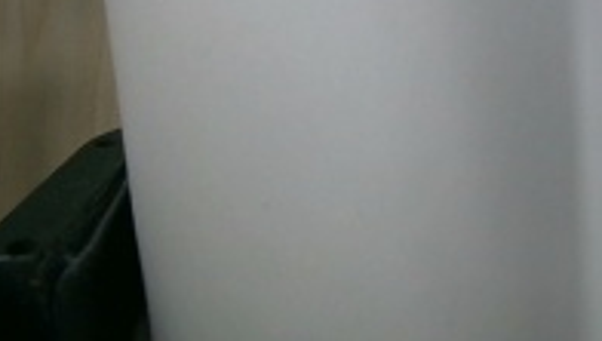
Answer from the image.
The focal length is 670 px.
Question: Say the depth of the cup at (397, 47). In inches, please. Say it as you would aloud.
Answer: two inches

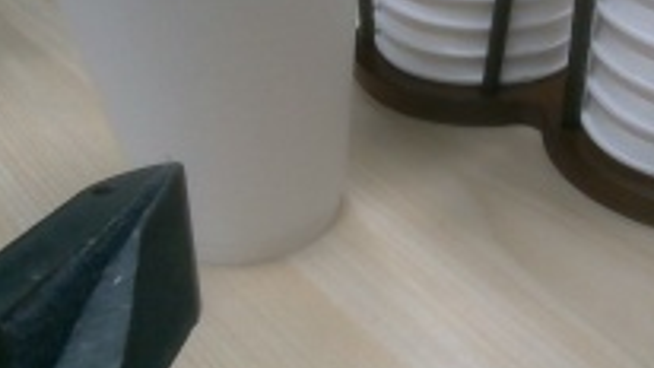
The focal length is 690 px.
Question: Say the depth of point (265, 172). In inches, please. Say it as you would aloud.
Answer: seven inches

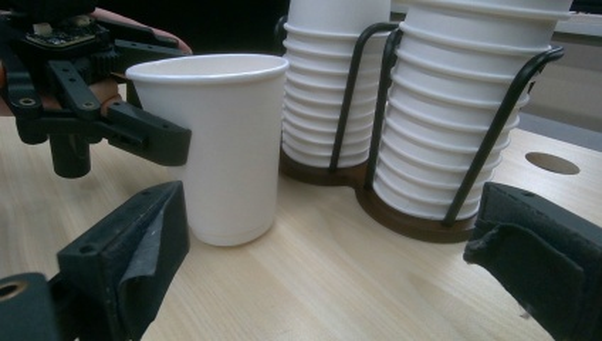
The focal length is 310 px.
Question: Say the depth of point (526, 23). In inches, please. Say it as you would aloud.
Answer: six inches

